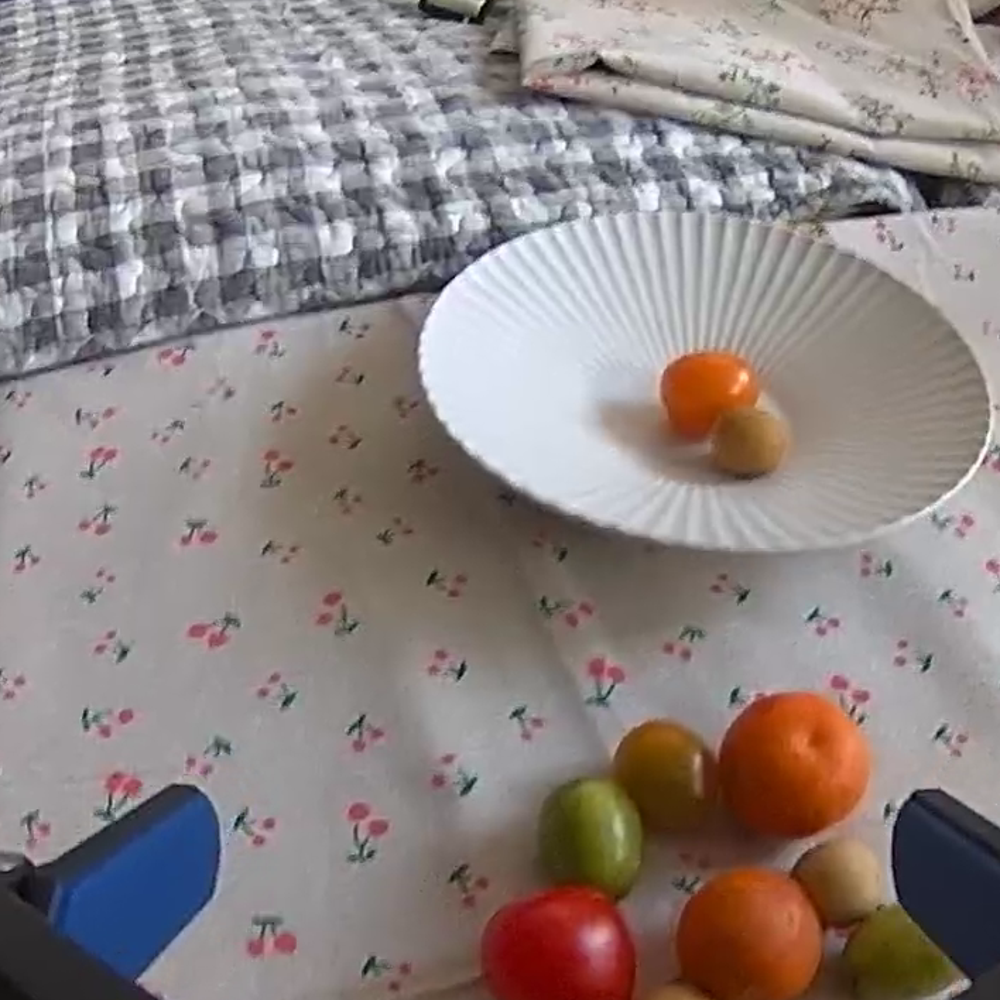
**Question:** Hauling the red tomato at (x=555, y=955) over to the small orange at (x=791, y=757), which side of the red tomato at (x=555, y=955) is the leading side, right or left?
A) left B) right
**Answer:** B)

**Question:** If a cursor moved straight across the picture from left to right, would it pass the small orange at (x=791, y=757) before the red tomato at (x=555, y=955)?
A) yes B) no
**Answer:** B)

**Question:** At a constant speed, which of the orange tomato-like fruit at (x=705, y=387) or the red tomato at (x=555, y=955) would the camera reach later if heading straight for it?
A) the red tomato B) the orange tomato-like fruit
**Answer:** B)

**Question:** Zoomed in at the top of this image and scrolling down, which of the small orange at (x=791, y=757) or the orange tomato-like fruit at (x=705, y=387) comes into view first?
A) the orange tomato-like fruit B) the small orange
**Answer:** A)

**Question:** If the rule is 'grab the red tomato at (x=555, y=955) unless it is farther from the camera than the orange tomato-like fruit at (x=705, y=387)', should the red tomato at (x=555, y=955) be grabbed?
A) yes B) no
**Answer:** A)

